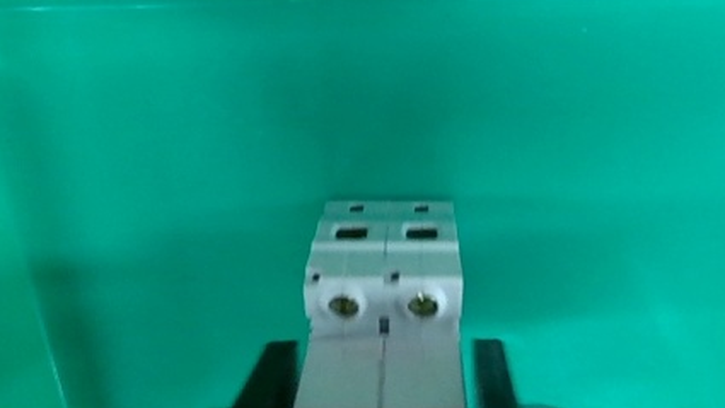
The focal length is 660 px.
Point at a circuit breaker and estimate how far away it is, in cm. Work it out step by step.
Pixel: (379, 405)
Edge pixels: (302, 371), (461, 371)
Apparent span = 461 − 302 = 159 px
Actual span ≈ 3.4 cm
Depth = focal length × actual span ÷ apparent span = 660 × 3.4 ÷ 159 = 14.1 cm
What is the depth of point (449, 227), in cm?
16.8
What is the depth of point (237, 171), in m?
0.181
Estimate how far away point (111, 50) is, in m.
0.168
